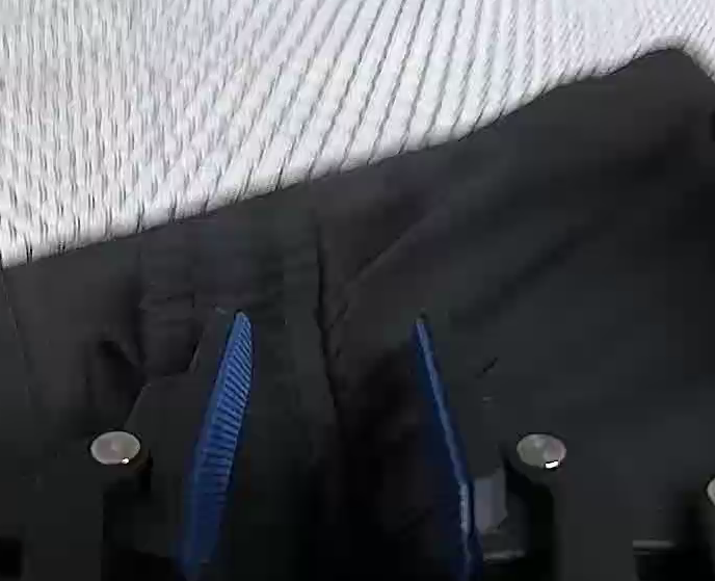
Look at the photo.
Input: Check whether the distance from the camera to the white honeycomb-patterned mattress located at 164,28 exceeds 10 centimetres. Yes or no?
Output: yes
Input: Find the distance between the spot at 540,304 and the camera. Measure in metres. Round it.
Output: 0.17 metres
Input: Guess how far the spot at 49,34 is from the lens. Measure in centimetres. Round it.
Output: 20 centimetres
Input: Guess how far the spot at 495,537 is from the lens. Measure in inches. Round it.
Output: 3 inches
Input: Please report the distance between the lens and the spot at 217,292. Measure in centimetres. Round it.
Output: 16 centimetres
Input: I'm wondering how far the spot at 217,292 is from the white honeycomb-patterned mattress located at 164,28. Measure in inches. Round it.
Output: 4 inches
